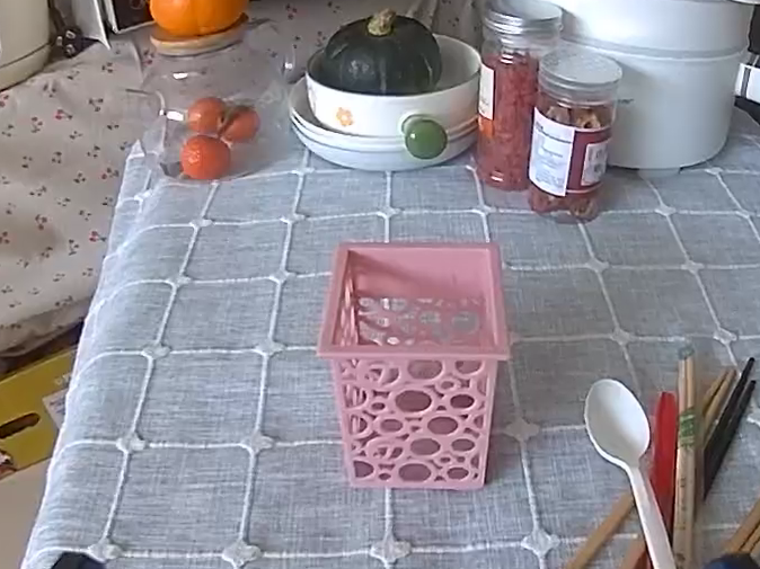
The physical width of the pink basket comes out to 2.7 in.
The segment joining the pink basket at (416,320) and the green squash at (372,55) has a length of 10.8 in.
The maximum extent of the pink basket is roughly 4.6 in.
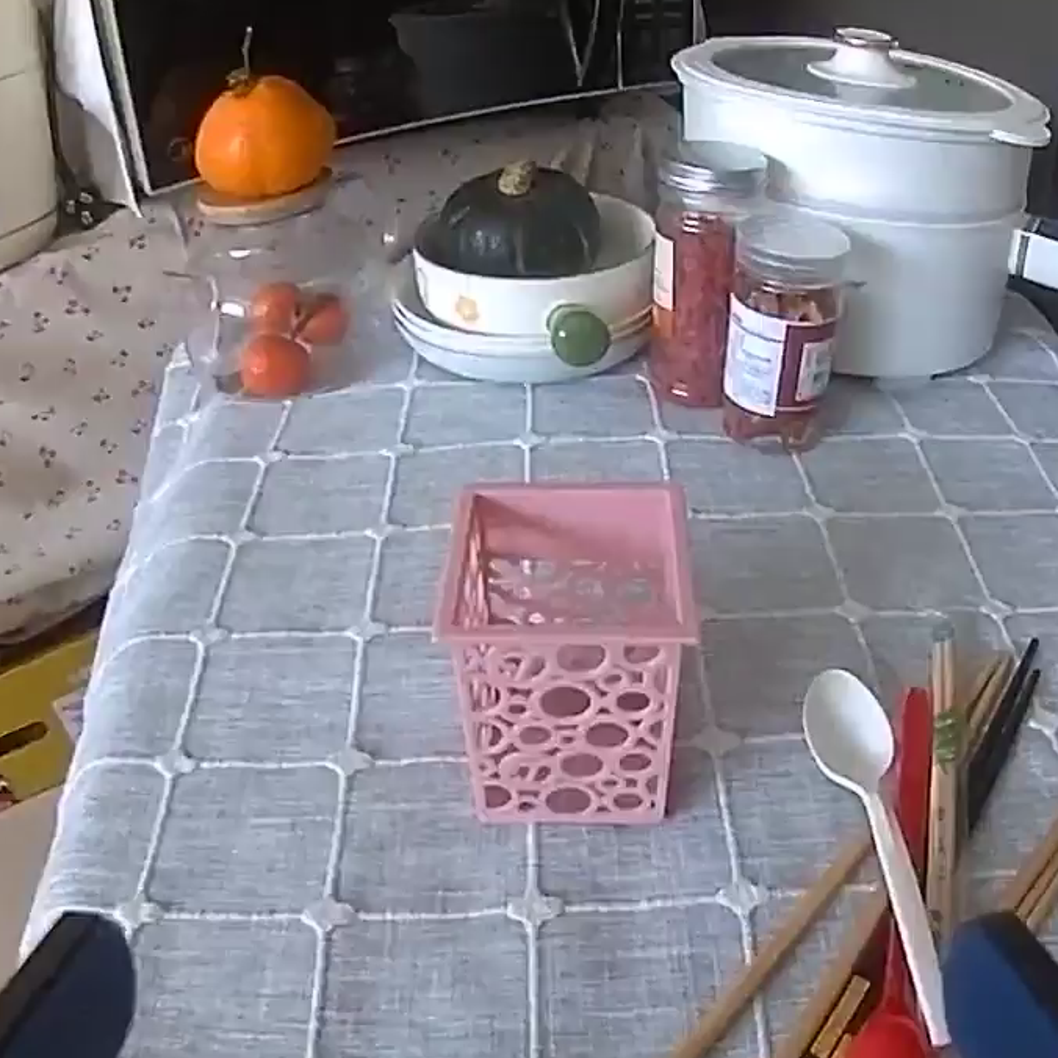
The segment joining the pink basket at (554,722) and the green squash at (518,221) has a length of 13.3 in.
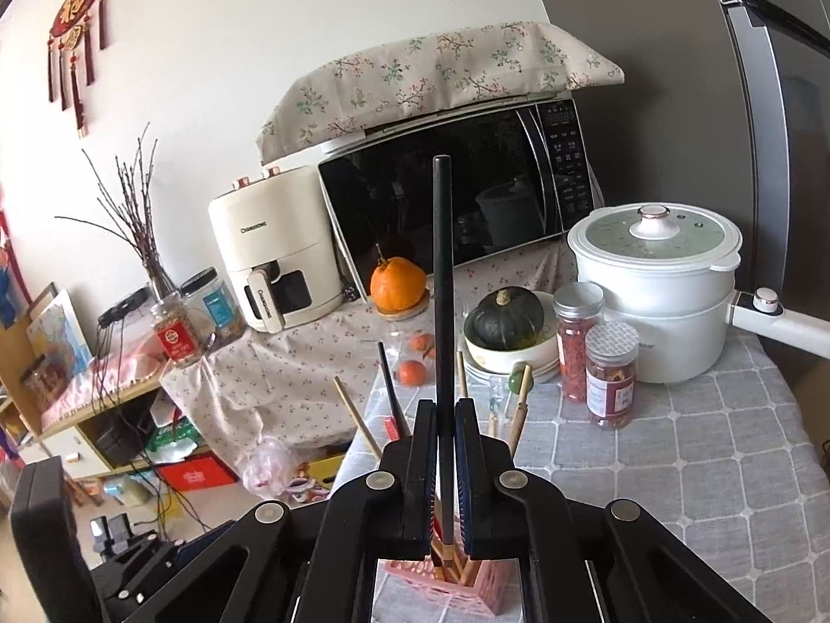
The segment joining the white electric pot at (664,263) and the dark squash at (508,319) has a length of 8.5 in.
